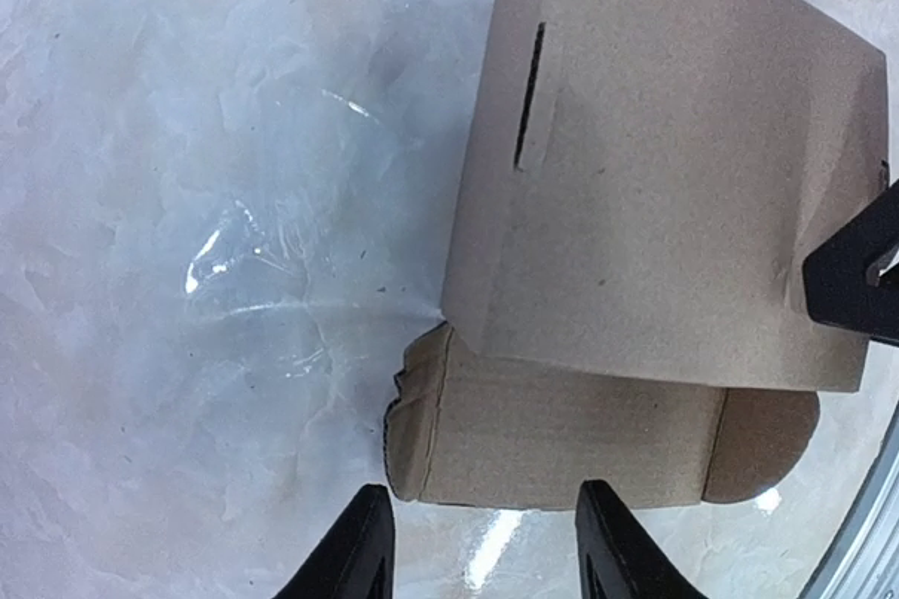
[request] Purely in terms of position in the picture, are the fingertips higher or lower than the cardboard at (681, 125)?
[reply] Lower
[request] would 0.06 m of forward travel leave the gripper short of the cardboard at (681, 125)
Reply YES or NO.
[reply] NO
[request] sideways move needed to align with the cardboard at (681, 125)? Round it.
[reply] Right 0.04 m
